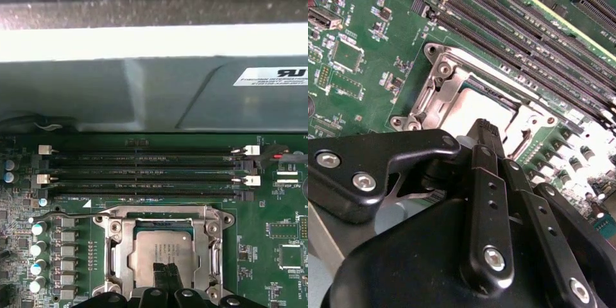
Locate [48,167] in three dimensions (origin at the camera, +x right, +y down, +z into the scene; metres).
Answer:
(-0.072, 0.009, 0.168)

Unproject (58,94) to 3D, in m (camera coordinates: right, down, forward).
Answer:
(-0.045, -0.028, 0.118)

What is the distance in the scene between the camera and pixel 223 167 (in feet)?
0.616

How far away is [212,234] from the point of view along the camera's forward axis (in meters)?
0.181

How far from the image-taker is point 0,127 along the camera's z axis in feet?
0.494

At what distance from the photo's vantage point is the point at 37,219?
0.600 ft

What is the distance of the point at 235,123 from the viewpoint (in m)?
0.167

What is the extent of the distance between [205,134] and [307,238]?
0.347 ft

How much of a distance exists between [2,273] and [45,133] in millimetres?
111

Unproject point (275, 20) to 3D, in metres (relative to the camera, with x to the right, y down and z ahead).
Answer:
(0.020, -0.022, 0.043)

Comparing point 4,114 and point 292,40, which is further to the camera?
point 4,114

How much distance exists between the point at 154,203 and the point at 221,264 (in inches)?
2.48

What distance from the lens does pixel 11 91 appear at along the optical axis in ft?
0.362

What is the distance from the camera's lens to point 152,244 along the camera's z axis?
17.7 centimetres

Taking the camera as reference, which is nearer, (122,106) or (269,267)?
(122,106)

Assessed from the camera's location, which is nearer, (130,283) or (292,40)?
(292,40)

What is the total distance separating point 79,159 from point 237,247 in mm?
133

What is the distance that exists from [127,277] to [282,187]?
129mm

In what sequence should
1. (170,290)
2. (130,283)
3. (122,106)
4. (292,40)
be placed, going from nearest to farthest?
(292,40) < (170,290) < (122,106) < (130,283)

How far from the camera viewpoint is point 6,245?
0.182m

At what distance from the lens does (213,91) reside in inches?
4.00

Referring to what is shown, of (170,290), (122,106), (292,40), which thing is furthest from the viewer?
(122,106)
